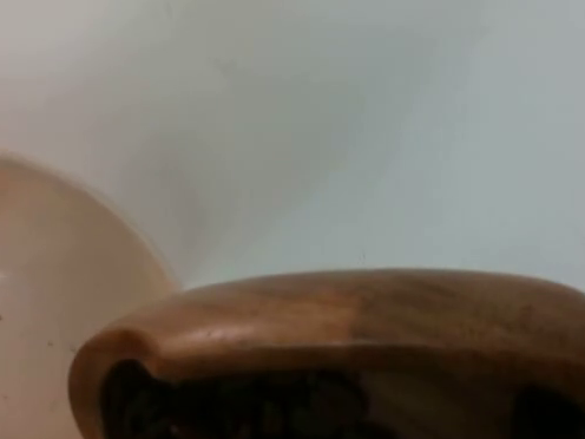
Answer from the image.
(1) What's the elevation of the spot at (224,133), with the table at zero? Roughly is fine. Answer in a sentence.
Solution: It's 0cm up.
